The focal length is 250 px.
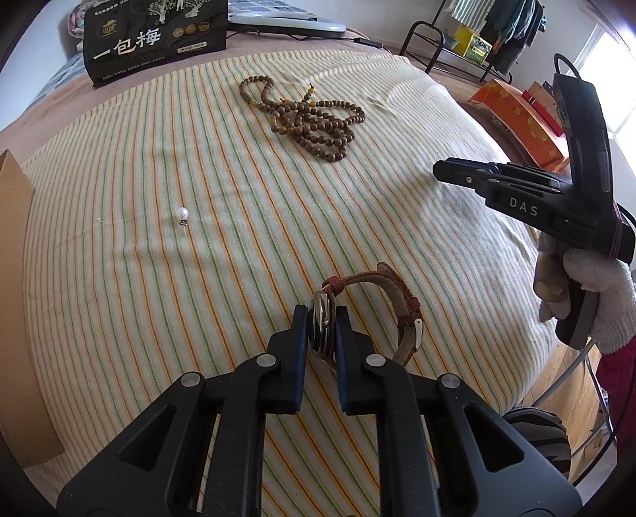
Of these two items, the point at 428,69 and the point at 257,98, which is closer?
the point at 257,98

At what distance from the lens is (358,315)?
0.452 feet

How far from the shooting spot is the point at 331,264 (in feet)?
0.48

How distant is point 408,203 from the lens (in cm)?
18.3

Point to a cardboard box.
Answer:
(16, 310)

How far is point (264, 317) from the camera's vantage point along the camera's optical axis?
125 mm

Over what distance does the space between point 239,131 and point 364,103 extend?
5.76 inches

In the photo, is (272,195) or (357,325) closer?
(357,325)

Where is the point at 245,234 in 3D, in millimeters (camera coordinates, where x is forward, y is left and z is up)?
(143, 44, 10)

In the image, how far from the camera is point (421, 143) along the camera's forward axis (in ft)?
0.74

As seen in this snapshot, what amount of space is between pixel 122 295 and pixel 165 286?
0.03 meters

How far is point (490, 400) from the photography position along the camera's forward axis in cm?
12.5

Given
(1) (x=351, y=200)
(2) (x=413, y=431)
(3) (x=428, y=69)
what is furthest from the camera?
(3) (x=428, y=69)

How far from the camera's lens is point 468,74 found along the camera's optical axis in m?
1.76

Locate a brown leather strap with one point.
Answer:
[406,314]

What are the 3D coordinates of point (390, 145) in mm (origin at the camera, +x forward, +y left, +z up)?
(211, -68, 100)

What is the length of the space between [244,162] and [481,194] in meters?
0.18

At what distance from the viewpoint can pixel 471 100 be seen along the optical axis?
116.5 cm

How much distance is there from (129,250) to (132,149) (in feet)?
0.33

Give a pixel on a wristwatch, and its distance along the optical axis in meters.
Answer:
[322, 327], 0.104 meters
